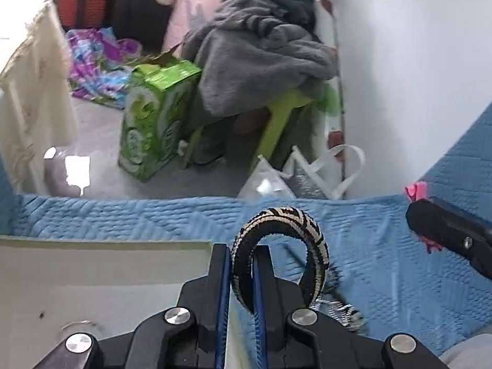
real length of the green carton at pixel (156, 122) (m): 0.390
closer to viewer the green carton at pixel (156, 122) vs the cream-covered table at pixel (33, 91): cream-covered table
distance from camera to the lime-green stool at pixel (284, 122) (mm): 821
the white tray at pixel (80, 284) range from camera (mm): 329
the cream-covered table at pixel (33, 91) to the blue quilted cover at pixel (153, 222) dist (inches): 15.2
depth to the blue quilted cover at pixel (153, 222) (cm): 43.1
